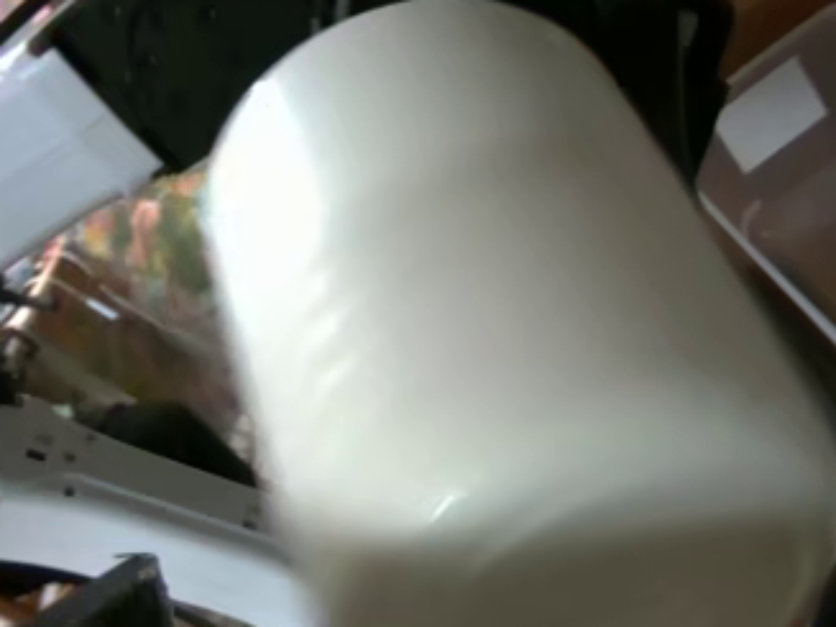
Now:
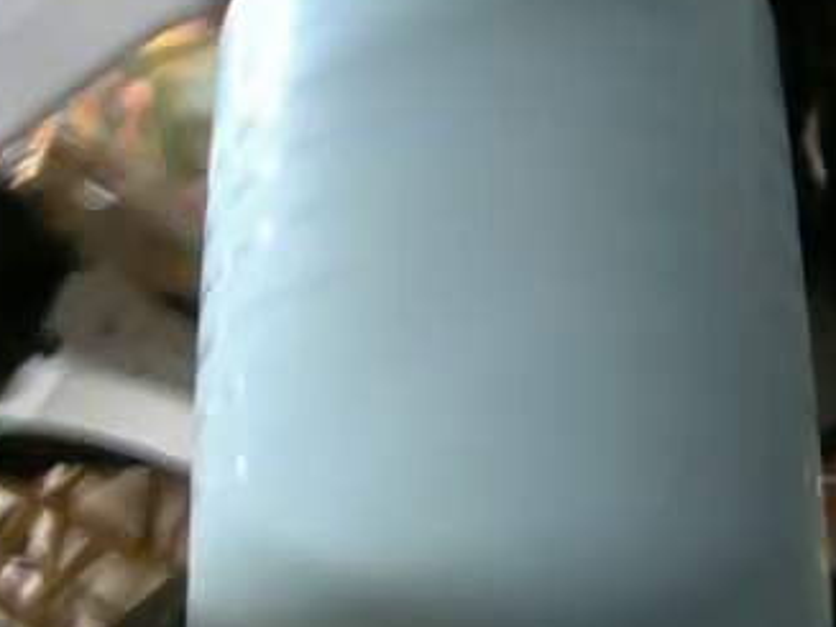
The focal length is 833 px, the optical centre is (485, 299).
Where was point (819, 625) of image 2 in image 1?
on the gripper
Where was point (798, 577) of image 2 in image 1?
on the gripper
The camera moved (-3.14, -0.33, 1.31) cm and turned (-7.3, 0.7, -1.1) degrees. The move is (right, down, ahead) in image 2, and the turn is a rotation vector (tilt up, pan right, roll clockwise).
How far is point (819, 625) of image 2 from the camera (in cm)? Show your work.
Match in image 1: it moves with the camera, so can't triangulate
Depth ≈ 8.0 cm
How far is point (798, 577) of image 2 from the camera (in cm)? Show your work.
Match in image 1: it moves with the camera, so can't triangulate
Depth ≈ 7.8 cm
